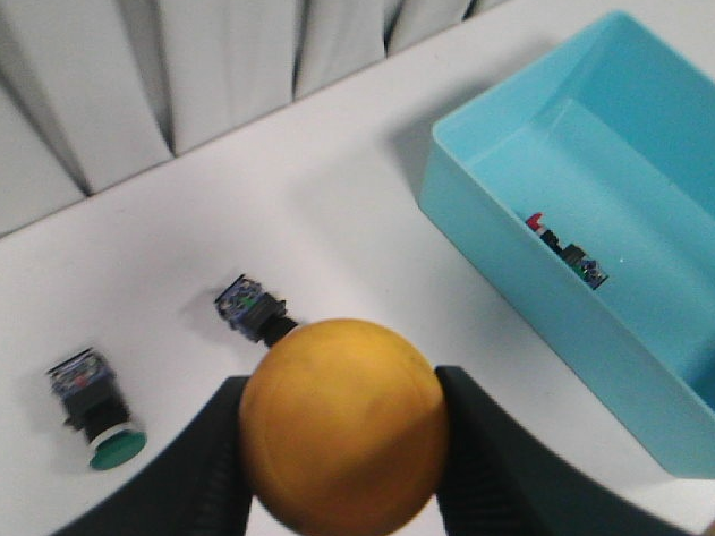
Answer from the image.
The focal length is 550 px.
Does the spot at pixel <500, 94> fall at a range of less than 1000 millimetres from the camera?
Yes

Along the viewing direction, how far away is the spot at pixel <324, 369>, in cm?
Around 9.2 centimetres.

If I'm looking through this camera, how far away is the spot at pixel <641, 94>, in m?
Its depth is about 0.520 metres.

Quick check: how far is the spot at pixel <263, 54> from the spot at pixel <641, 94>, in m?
Just about 0.355 metres.

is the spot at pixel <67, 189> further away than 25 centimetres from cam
Yes

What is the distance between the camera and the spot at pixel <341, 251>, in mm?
Roughly 478 millimetres.

